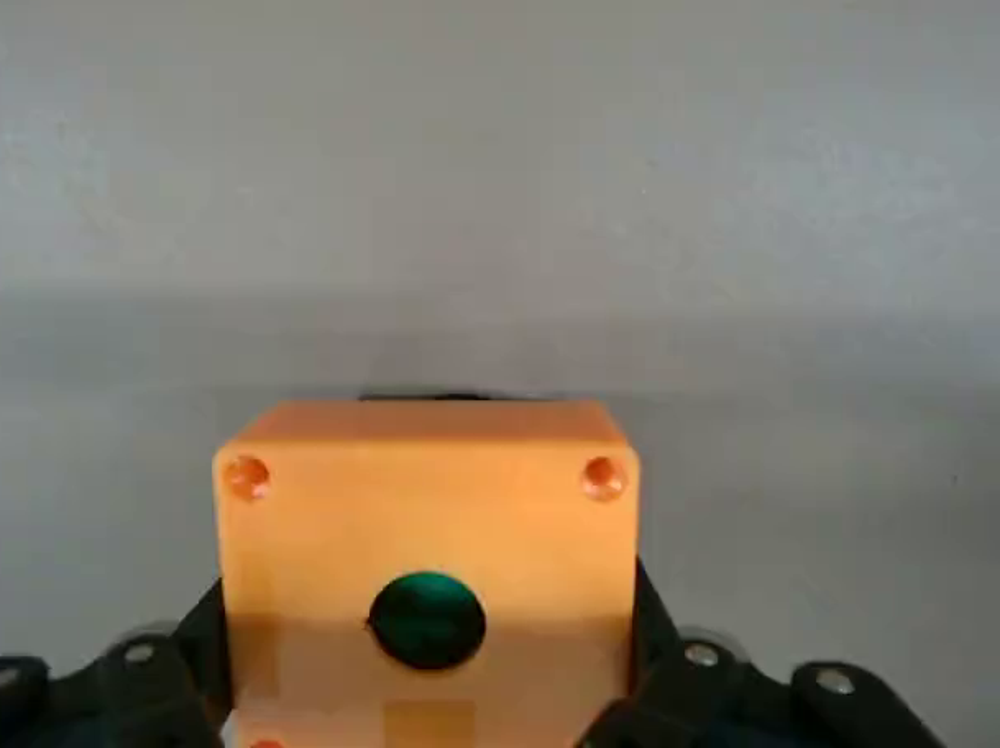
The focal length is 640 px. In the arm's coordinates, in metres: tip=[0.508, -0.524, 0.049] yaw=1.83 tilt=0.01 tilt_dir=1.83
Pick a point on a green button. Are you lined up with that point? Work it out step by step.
Green button: pixel (426, 620)
Going straight down, the gripper lands at: (443, 569)
Offset right in the image ≈ -0.001 m
Offset up in the image ≈ 0.007 m (as if seen from straight overhead; perspective puts the point's pixel below the landing spot)
Image right, in the arm's axes = (cos(yaw), sin(yaw)) = (cos(1.83), sin(1.83)) = (-0.256, 0.967)
Image up, in the arm's axes = (-sin(yaw), cos(yaw)) = (-0.967, -0.256)
Move = offset right × image right + offset up × image up = -0.001 × (-0.256, 0.967) + 0.007 × (-0.967, -0.256) = (-0.007, -0.003) m
Target = tip + move = (0.508, -0.524) + (-0.007, -0.003) = (0.501, -0.527) m
Length of the move = √((-0.007)² + (-0.003)²) = 0.008 m
Lined up (within 0.02 m)? 0.008 < 0.02, so yes
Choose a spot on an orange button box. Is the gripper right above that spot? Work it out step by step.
Orange button box: pixel (319, 537)
Going straight down, the gripper lands at: (443, 569)
Offset right in the image ≈ -0.021 m
Offset up in the image ≈ 0.023 m
Image right, in the arm's axes = (cos(yaw), sin(yaw)) = (cos(1.83), sin(1.83)) = (-0.256, 0.967)
Image up, in the arm's axes = (-sin(yaw), cos(yaw)) = (-0.967, -0.256)
Move = offset right × image right + offset up × image up = -0.021 × (-0.256, 0.967) + 0.023 × (-0.967, -0.256) = (-0.017, -0.026) m
Target = tip + move = (0.508, -0.524) + (-0.017, -0.026) = (0.491, -0.550) m
Length of the move = √((-0.017)² + (-0.026)²) = 0.031 m
Lined up (within 0.02 m)? 0.031 ≥ 0.02, so no
